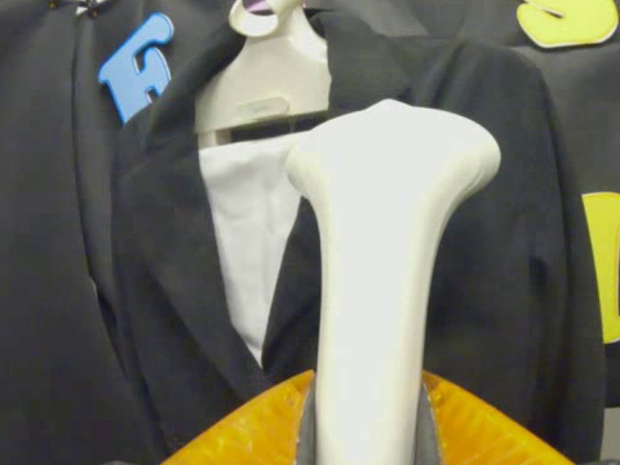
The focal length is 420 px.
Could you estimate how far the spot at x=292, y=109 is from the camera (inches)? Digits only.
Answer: 12.1
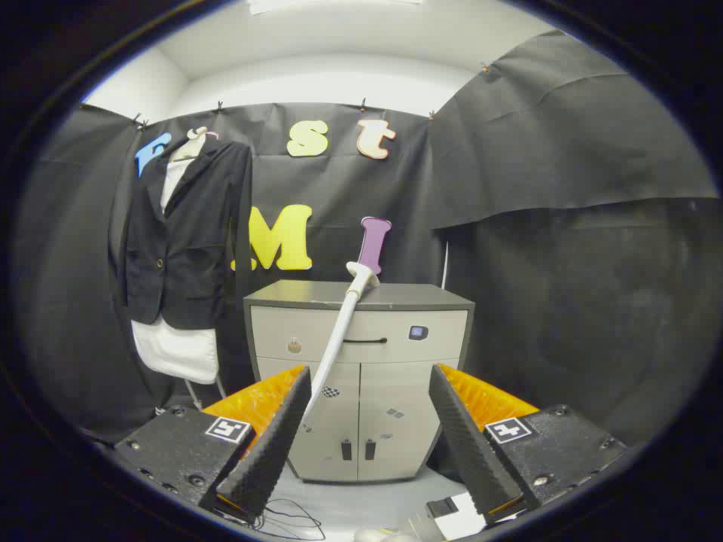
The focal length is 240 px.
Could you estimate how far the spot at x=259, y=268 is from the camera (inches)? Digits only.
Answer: 39.3
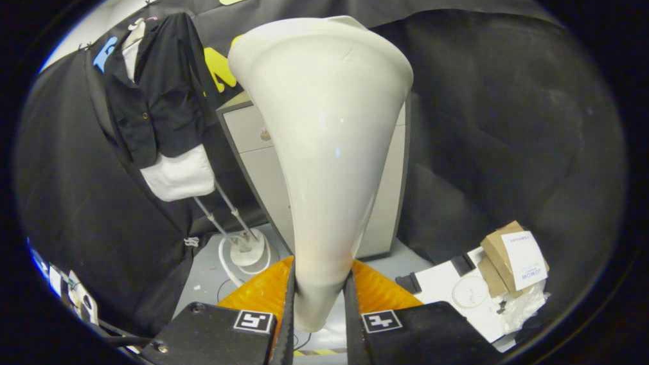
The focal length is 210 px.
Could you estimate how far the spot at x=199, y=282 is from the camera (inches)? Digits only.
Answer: 14.3
